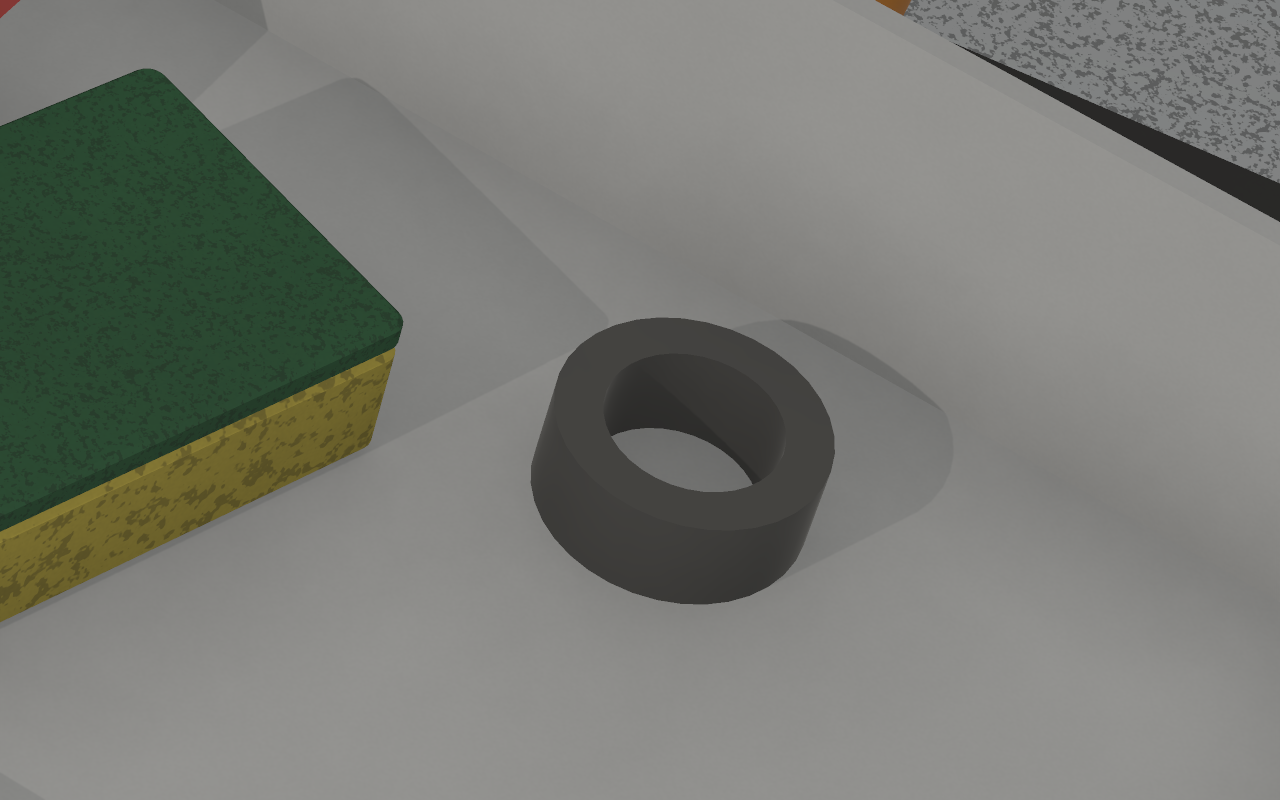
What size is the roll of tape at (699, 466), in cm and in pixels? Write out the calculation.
Actual span: about 4.8 cm
Edge pixels: (545, 418), (818, 503)
Span in the image = sqrt((818 - 545)^2 + (503 - 418)^2) = 286 px
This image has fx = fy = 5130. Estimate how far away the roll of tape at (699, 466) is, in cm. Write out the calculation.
Depth = focal length * actual span / span in the image = 5130 * 4.8 / 286 = 86.1 cm
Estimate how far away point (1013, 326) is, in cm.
89.5
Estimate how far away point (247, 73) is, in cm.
93.5
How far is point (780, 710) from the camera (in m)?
0.857
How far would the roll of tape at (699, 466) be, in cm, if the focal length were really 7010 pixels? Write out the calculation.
Depth = focal length * actual span / span in the image = 7010 * 4.8 / 286 = 117.7 cm
